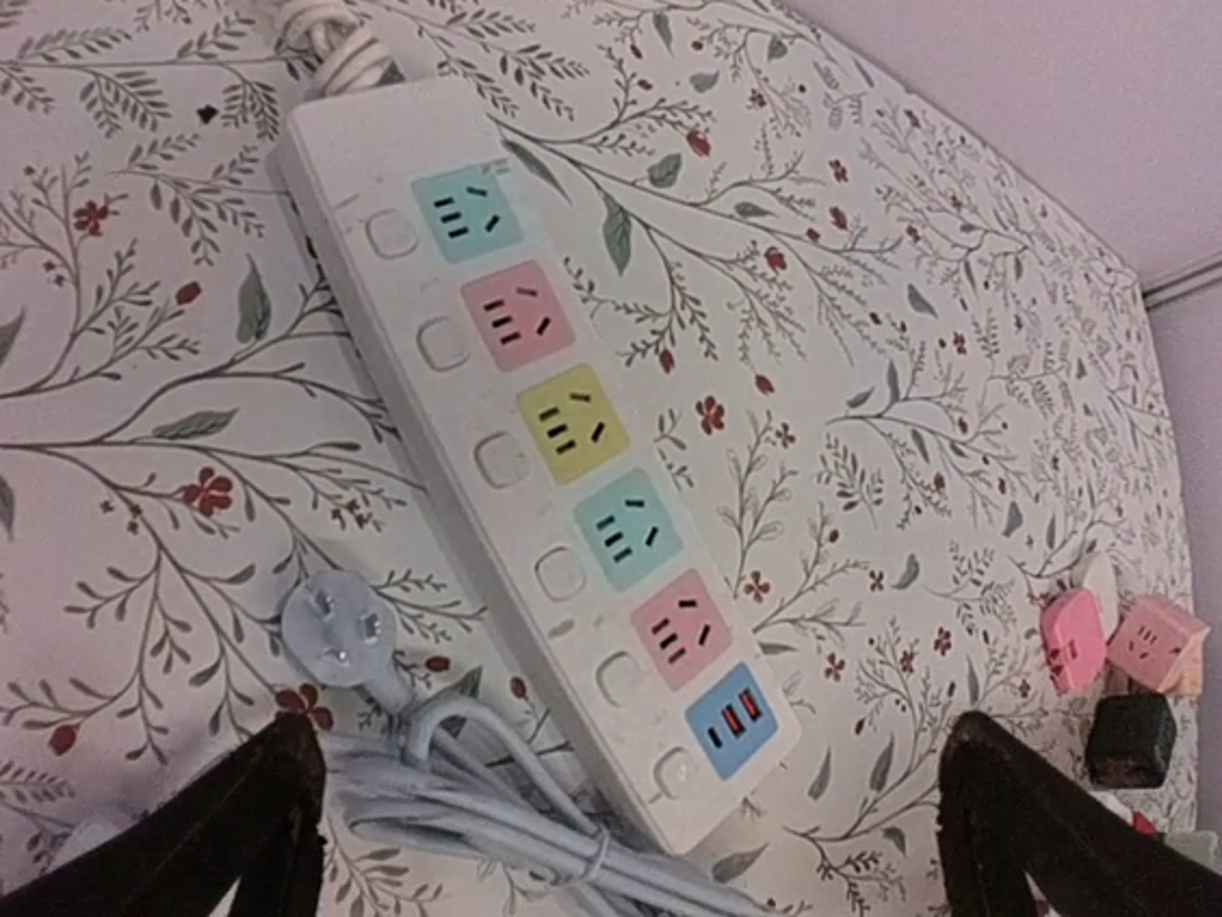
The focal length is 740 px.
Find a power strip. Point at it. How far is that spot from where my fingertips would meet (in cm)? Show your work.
Where the fingertips would meet: at (632, 769), depth: about 9.3 cm
Power strip: at (573, 536), depth: about 24.1 cm
Ahead = object depth - fingertip depth = 24.1 - 9.3 = 14.8 cm
Right of the fingertips: about -1.9 cm
Down from the fingertips: about -0.3 cm
Straight-line distance = sqrt(ahead^2 + right^2 + down^2) = sqrt(14.8^2 + (-1.9)^2 + (-0.3)^2) = 14.9 cm
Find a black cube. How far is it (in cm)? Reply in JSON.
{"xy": [1129, 744], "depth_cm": 41.1}
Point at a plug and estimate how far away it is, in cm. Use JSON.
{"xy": [336, 623], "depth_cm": 20.4}
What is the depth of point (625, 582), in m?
0.25
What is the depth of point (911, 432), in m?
0.41
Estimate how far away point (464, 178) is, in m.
0.26
